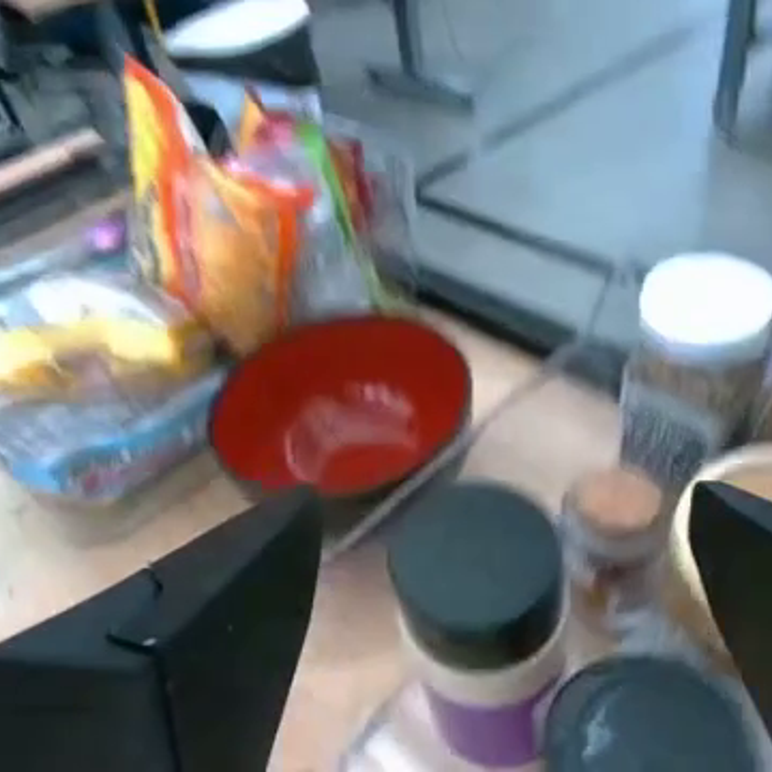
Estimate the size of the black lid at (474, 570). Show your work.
True size ~ 4.6 cm
Edges: (474, 483), (474, 667)
Apparent size = 667 - 483 = 184 px
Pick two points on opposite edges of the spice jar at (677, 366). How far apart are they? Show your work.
True size ~ 4.6 cm
Edges: (632, 358), (760, 383)
Apparent size = sqrt((760 - 632)**2 + (383 - 358)**2) = 130 px
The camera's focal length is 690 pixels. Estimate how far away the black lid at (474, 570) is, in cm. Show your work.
Depth = focal length * true size / apparent size = 690 * 4.6 / 184 = 17.2 cm
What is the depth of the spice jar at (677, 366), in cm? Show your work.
Depth = focal length * true size / apparent size = 690 * 4.6 / 130 = 24.4 cm
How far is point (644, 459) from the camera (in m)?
0.27
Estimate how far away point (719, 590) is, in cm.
9.6
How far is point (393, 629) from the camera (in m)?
0.28
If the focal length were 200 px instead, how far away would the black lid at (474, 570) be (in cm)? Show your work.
Depth = focal length * true size / apparent size = 200 * 4.6 / 184 = 5.0 cm
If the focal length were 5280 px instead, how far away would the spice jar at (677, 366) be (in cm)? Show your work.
Depth = focal length * true size / apparent size = 5280 * 4.6 / 130 = 186.8 cm
